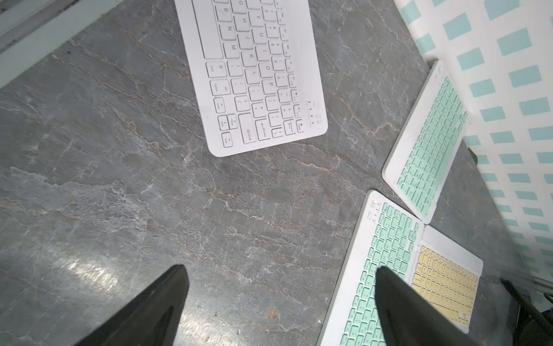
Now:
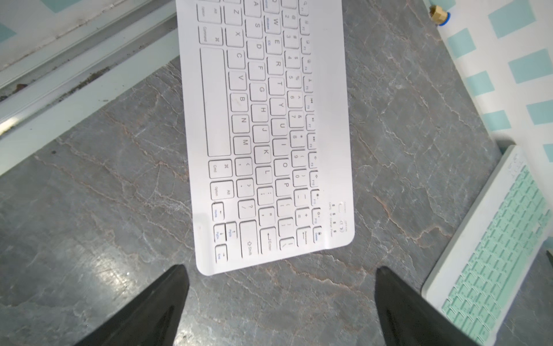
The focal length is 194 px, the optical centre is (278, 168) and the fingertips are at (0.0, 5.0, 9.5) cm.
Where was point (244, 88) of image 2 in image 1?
[226, 1]
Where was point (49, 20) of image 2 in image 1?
out of view
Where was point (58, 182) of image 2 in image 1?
[78, 79]
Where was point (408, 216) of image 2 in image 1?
[366, 115]
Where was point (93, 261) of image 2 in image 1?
[121, 147]
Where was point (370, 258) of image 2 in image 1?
[341, 147]
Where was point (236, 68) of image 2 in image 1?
out of view
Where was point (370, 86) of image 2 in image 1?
[327, 7]
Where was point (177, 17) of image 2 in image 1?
out of view
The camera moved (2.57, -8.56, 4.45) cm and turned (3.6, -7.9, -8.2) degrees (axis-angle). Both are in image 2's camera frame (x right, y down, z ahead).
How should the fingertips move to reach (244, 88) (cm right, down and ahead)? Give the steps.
In image 1: (226, 1)
Lens distortion: small, but non-square pixels can throw off triangulation
Estimated depth ≈ 16.4 cm
Right of the camera ≈ -2.9 cm
Down from the camera ≈ -6.3 cm
Offset = (right, down, depth) - fingertips = (-2.9, -6.3, 16.4) - (0.0, 5.0, 9.5) = (-2.9, -11.3, 6.9) cm
Between the fingers? no
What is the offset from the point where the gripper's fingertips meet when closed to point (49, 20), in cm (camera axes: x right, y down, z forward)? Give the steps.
In image 1: out of view, so can't triangulate
Estimated depth ≈ 14.4 cm
Right of the camera ≈ -17.1 cm
Down from the camera ≈ -10.3 cm
Offset = (right, down, depth) - fingertips = (-17.1, -10.3, 14.4) - (0.0, 5.0, 9.5) = (-17.1, -15.3, 4.9) cm
Between the fingers? no
